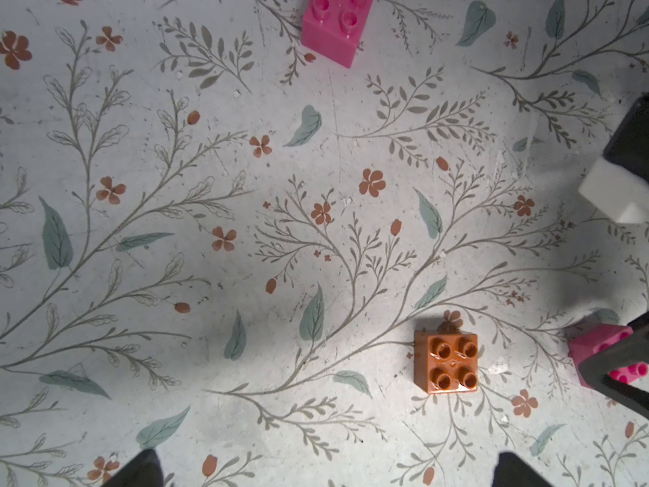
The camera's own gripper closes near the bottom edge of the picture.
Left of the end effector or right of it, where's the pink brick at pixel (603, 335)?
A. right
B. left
A
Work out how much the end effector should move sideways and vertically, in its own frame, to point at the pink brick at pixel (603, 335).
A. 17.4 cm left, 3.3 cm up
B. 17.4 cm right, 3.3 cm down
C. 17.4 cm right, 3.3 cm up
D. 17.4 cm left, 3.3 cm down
B
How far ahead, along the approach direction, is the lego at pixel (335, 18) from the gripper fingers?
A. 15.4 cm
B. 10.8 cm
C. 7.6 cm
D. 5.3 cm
A
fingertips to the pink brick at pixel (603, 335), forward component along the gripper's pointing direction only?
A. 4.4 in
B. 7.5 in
A
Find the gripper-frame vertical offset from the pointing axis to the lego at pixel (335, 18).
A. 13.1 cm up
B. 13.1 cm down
A
